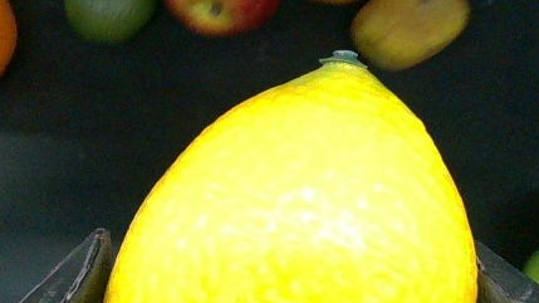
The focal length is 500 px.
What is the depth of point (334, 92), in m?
0.08
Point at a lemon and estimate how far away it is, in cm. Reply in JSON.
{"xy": [294, 257], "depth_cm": 6.8}
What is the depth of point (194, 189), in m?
0.08
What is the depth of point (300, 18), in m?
0.36
